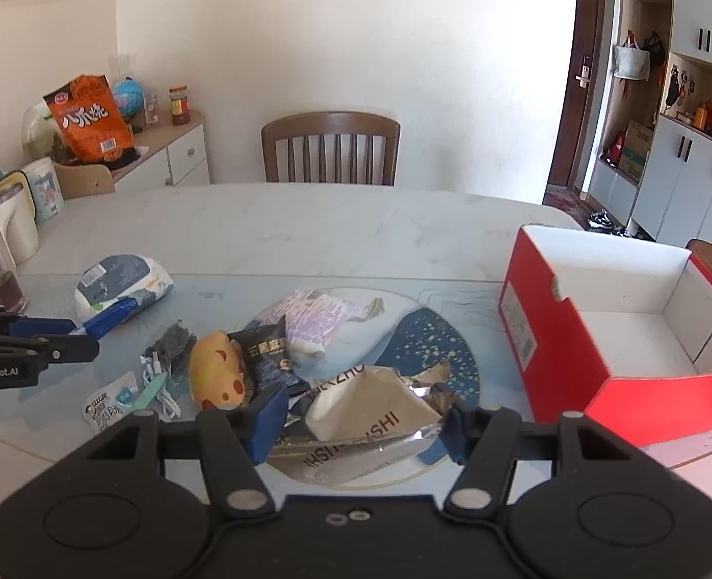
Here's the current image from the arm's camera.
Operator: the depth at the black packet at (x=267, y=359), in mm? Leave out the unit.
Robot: 311
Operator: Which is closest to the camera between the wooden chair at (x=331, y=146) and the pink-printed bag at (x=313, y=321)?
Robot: pink-printed bag
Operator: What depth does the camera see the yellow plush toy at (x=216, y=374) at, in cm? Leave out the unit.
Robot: 29
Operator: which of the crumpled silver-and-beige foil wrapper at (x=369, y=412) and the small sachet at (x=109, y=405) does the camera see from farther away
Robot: small sachet
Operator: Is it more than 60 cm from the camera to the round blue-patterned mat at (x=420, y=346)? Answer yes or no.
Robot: no
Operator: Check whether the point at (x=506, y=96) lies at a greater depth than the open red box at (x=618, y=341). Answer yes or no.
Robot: yes
